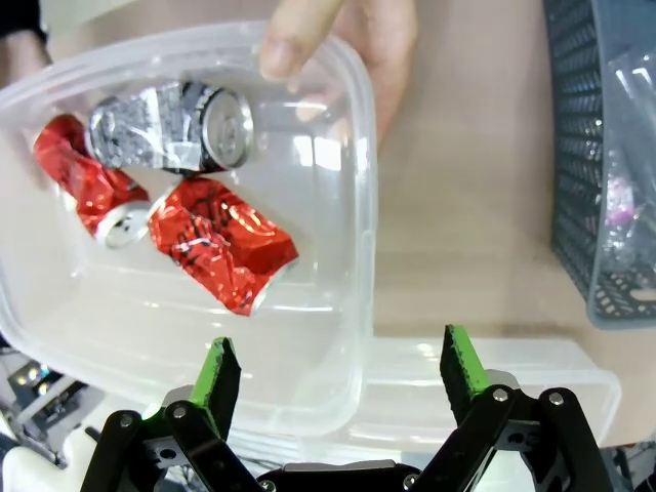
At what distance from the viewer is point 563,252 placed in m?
0.290

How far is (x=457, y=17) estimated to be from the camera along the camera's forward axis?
0.276 meters

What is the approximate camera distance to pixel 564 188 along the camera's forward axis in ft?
0.904

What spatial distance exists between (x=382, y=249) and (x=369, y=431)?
25.2 cm

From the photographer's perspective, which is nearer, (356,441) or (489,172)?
(489,172)

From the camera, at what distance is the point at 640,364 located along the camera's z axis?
1.100 ft

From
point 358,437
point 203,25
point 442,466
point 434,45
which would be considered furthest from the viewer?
point 358,437

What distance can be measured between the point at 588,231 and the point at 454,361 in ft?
0.626

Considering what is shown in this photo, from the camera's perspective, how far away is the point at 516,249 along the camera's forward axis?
0.333 m

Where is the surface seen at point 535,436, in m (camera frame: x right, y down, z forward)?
(0.060, 0.053, 0.086)

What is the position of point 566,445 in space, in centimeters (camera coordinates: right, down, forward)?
(6.0, 4.8, 7.1)

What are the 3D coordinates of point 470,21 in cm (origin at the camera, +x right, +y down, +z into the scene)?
(12.9, -21.1, 27.4)

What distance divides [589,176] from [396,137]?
17.4cm

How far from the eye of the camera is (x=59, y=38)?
0.367 meters

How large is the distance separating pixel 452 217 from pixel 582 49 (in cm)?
19.5

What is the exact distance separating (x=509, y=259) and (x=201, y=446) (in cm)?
33.5

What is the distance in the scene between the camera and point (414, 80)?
305 millimetres

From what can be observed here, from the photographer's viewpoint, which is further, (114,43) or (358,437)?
(358,437)

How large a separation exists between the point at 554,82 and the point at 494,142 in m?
0.084

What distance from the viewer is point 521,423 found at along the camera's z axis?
86 millimetres

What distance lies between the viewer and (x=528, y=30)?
0.859 ft

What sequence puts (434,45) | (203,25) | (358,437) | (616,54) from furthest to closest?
1. (358,437)
2. (203,25)
3. (434,45)
4. (616,54)
